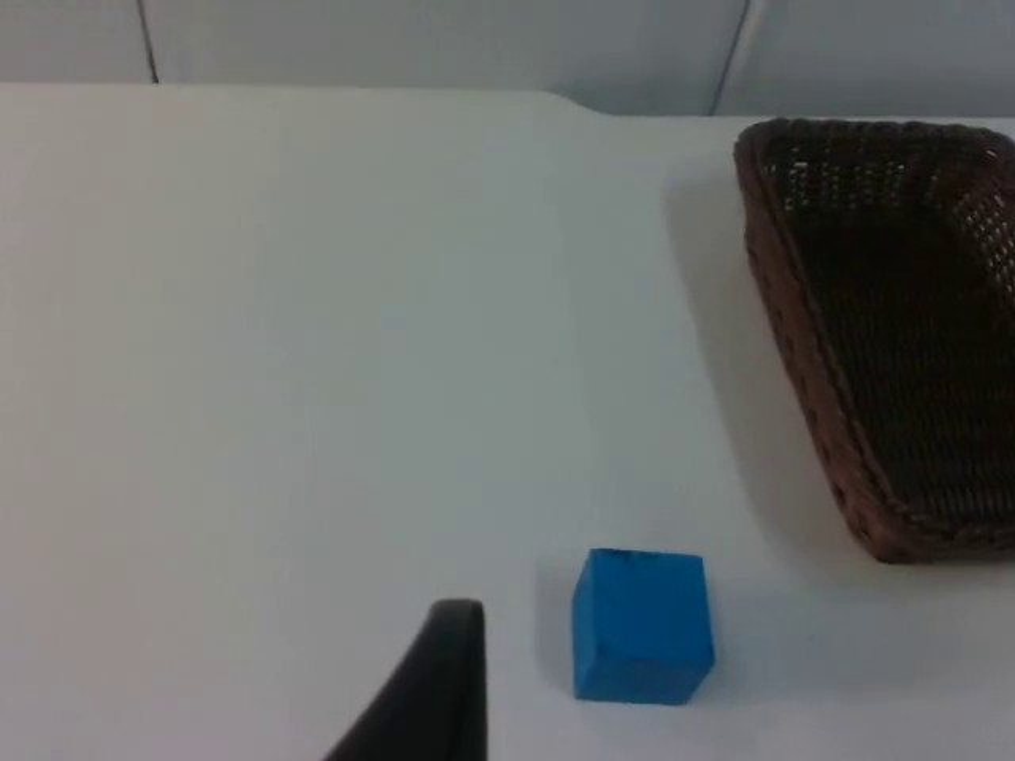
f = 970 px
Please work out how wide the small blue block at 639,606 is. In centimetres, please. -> 6.1 centimetres.
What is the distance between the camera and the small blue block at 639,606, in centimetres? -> 40.7 centimetres.
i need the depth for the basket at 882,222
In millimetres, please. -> 623 millimetres.
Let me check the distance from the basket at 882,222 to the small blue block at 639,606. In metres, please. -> 0.346 metres.
